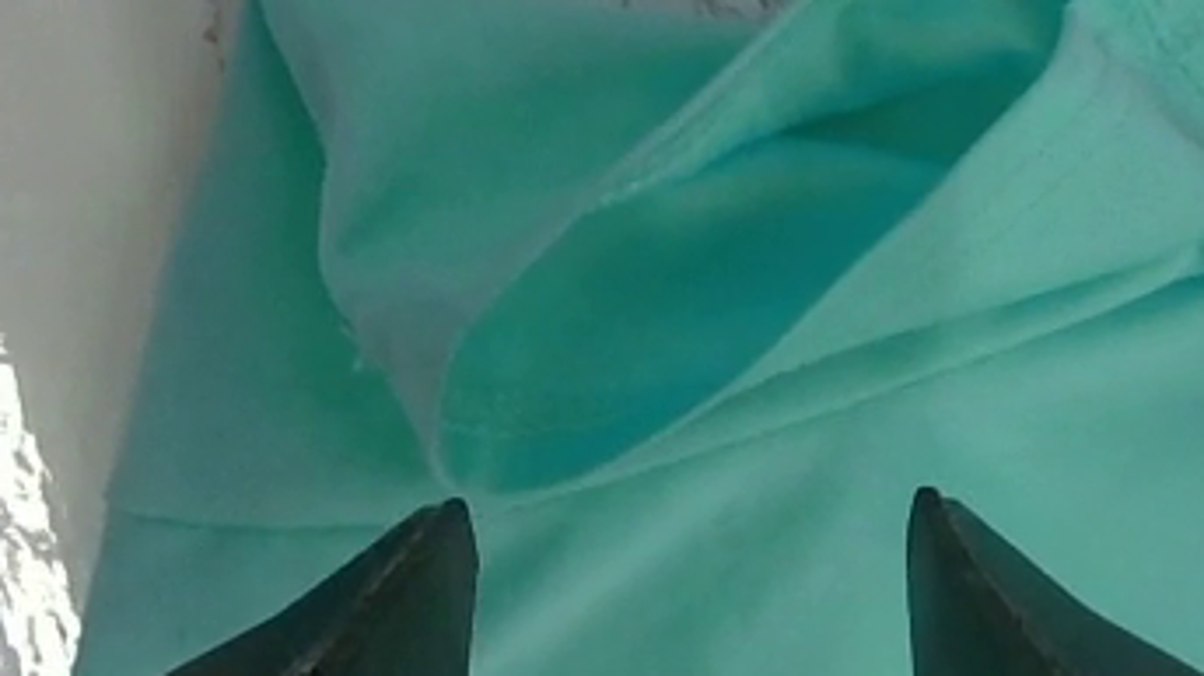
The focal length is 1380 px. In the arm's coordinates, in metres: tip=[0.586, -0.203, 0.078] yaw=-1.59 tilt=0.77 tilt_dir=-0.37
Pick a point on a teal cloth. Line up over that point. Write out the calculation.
Teal cloth: at (673, 288)
Going straight down, the gripper lands at: (602, 454)
Error right in the picture ≈ 0.013 m
Error up in the picture ≈ 0.020 m
Picture right, in the arm's axes = (cos(yaw), sin(yaw)) = (cos(-1.59), sin(-1.59)) = (-0.019, -1.000)
Picture up, in the arm's axes = (-sin(yaw), cos(yaw)) = (1.000, -0.019)
Move = error right × picture right + error up × picture up = 0.013 × (-0.019, -1.000) + 0.020 × (1.000, -0.019) = (0.020, -0.013) m
Target = tip + move = (0.586, -0.203) + (0.020, -0.013) = (0.606, -0.216) m
Length of the move = √(0.020² + (-0.013)²) = 0.024 m
Lined up before the move (within 0.02 m)? 0.024 ≥ 0.02, so no
